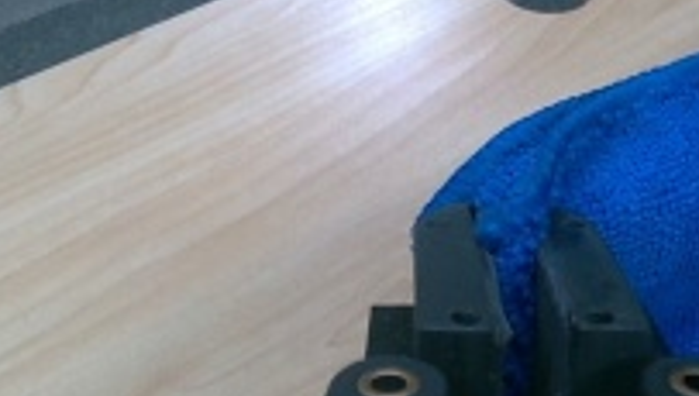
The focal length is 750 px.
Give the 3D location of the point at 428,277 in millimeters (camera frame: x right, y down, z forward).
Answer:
(9, 9, 84)

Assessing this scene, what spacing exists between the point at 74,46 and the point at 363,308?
116.6cm

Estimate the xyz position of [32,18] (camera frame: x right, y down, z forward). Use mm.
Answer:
(-534, -303, 1334)

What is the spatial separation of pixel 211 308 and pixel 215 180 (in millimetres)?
58

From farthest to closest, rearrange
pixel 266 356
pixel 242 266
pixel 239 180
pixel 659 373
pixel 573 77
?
1. pixel 573 77
2. pixel 239 180
3. pixel 242 266
4. pixel 266 356
5. pixel 659 373

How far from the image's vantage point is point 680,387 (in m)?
0.07

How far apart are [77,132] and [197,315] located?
0.351ft

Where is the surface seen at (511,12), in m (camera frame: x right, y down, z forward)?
(0.077, -0.088, 0.351)

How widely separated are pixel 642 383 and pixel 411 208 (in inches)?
8.46

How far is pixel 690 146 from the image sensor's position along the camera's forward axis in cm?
10.9

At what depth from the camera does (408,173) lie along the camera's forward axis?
11.48 inches

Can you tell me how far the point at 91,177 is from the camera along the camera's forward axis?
0.984 feet

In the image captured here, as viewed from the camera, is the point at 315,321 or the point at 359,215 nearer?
the point at 315,321

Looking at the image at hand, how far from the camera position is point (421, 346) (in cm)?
7.5

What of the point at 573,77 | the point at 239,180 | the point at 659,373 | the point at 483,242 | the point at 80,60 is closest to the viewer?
the point at 659,373

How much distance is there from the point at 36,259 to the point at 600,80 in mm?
236

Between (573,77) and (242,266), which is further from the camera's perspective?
(573,77)

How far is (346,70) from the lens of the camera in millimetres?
332

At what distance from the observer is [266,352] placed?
0.806 ft

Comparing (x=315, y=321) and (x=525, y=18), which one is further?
(x=525, y=18)

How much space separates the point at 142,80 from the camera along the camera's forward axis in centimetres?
33.4

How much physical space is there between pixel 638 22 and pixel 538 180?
0.928ft

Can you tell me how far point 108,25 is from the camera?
1319mm
